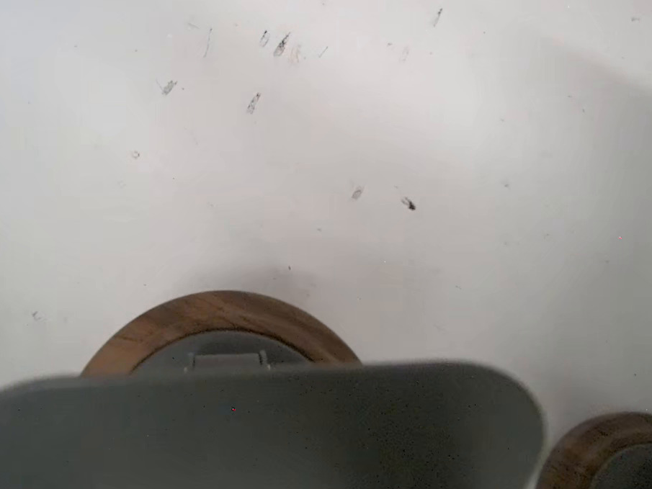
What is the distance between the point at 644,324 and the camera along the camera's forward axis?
235mm

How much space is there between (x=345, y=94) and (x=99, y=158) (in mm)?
120

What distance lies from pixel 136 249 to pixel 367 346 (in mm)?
101

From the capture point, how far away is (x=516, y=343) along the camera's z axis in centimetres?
21.6

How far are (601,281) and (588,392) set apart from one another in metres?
0.049

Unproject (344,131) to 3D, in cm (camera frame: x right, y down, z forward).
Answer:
(0.6, -4.9, 24.0)

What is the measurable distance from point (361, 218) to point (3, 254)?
5.90 inches

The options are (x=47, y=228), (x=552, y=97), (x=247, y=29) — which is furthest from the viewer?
(x=552, y=97)

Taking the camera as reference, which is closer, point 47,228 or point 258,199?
point 47,228

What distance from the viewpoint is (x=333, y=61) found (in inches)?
10.10

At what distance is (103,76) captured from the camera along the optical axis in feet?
0.721

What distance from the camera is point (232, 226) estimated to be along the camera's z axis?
0.205m

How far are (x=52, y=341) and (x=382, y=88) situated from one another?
188 millimetres

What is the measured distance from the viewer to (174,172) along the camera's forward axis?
0.684ft

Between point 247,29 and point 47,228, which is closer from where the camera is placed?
point 47,228

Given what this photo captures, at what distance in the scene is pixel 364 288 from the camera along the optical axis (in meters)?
0.209

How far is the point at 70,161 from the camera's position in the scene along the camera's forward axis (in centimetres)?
19.8

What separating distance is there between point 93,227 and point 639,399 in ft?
0.763

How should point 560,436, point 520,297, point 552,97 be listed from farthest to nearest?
point 552,97 > point 520,297 > point 560,436

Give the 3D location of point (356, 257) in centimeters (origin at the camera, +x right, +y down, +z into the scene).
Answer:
(1.1, 0.6, 21.4)

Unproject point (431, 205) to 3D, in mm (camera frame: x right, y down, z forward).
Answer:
(45, -15, 234)

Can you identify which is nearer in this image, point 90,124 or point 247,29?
point 90,124

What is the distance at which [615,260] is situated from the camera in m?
0.246
